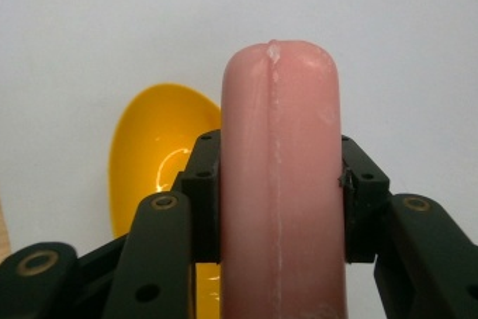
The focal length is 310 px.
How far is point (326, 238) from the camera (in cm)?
7.7
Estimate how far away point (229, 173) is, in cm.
8.2
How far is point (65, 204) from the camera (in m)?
0.18
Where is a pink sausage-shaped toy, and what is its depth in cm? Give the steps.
Pixel: (280, 156)
Edge pixels: (221, 186), (338, 186)
Apparent span = 338 - 221 = 117 px
Real span ≈ 3.1 cm
Distance from the camera = focal length × real span / apparent span = 310 × 3.1 / 117 = 8.2 cm
